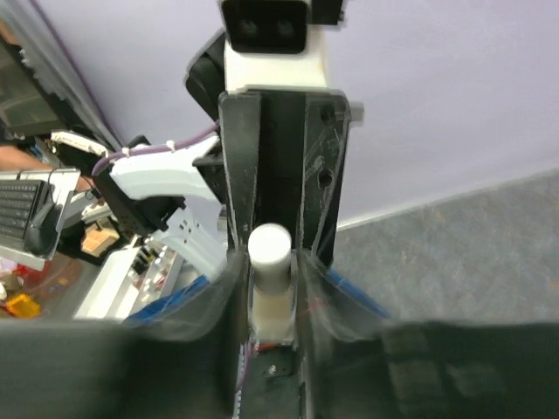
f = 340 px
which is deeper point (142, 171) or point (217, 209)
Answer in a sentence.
In terms of distance to the camera, between point (142, 171) and point (217, 209) the larger belongs to point (217, 209).
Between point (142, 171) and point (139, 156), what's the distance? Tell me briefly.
The distance from point (142, 171) to point (139, 156) is 2.7 centimetres.
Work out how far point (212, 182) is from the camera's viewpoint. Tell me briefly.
Point (212, 182) sits 34.4 centimetres from the camera.
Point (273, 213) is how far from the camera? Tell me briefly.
The range from the camera to point (273, 213) is 21.0 centimetres.
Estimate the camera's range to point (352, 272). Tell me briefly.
Point (352, 272) lies at roughly 73.4 centimetres from the camera.
